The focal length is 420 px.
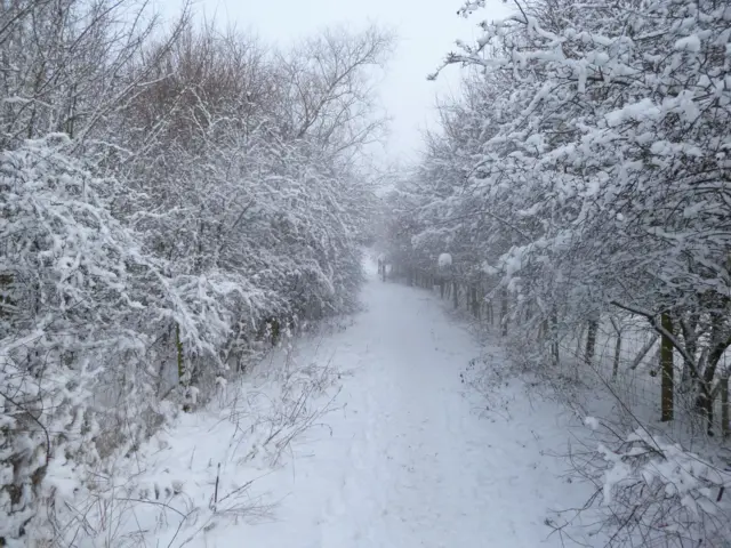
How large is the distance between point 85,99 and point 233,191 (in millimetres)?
2489

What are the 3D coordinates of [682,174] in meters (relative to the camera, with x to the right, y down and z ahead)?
(2.65, -0.84, 3.49)

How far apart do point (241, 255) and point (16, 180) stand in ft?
13.8

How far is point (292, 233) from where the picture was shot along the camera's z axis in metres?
9.44

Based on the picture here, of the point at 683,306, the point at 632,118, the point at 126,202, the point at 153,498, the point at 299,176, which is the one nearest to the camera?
the point at 632,118

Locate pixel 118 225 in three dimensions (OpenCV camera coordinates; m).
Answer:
(-2.59, -0.51, 4.36)

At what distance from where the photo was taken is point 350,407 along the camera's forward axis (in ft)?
23.8

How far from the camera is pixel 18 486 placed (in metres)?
3.03

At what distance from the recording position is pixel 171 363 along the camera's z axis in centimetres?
761

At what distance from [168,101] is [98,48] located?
479 centimetres

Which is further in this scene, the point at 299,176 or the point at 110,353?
the point at 299,176

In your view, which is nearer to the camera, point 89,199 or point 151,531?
point 151,531

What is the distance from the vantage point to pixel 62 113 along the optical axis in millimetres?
4828

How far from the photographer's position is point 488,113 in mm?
8594

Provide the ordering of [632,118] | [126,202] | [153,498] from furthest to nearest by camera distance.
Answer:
[126,202], [153,498], [632,118]

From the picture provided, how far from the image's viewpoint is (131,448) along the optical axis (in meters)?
4.56

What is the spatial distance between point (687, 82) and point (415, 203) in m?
14.0

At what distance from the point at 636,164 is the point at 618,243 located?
1832 millimetres

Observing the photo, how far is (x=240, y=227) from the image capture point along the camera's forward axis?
7.84 meters

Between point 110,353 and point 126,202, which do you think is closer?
point 110,353

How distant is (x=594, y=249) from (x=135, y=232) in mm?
5294

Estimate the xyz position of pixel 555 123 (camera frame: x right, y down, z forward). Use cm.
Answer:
(259, -204, 567)

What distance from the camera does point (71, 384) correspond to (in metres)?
3.82
